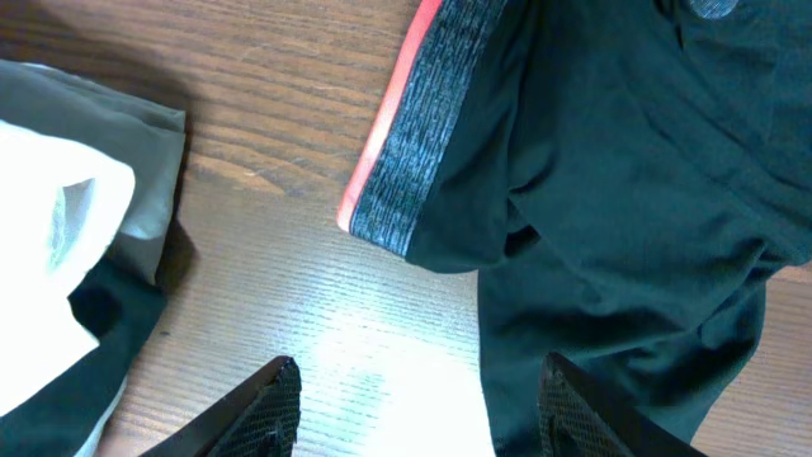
Operator: remaining end effector advance to the dark garment near x=615, y=188?
Robot: Close to 156 mm.
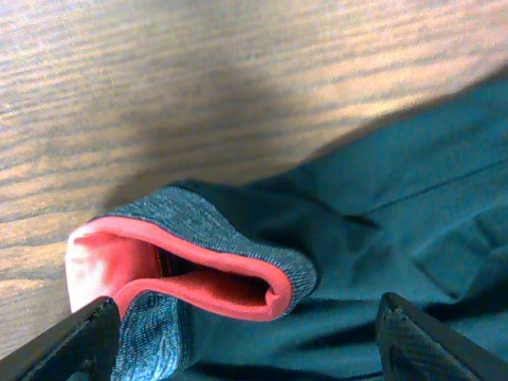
Operator: remaining end effector advance to the dark garment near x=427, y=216?
Robot: Close to 92 mm.
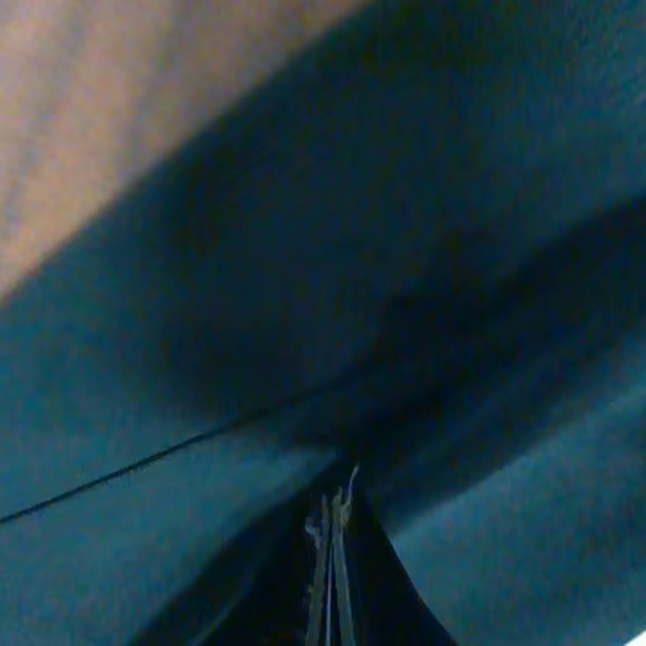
Operator: remaining end effector advance to the dark garment near x=462, y=279?
Robot: Close to 30 mm.
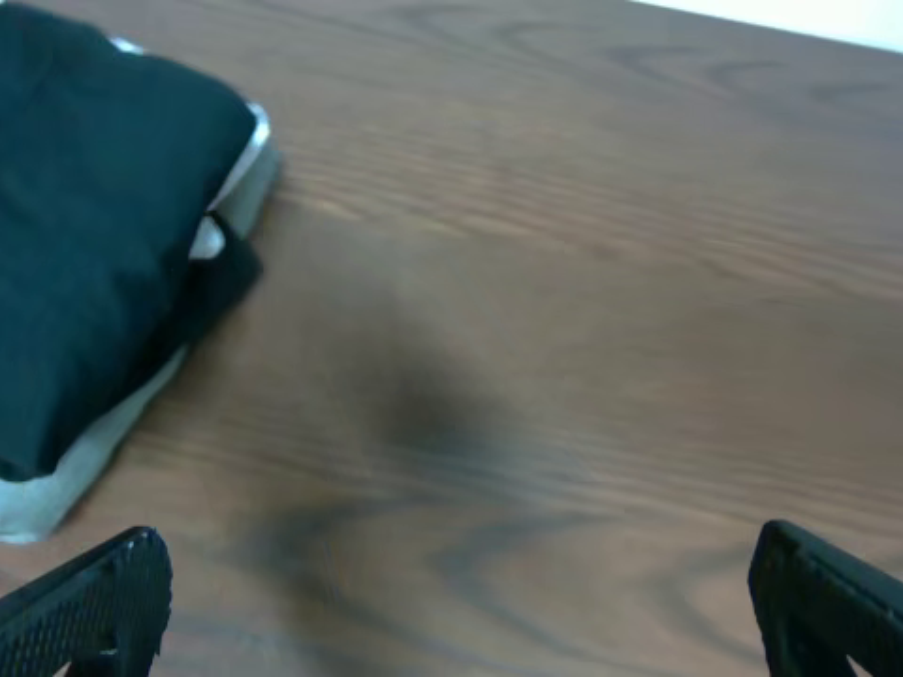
Operator: remaining end effector advance to the dark cloth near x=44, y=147?
Robot: Close to 181 mm.
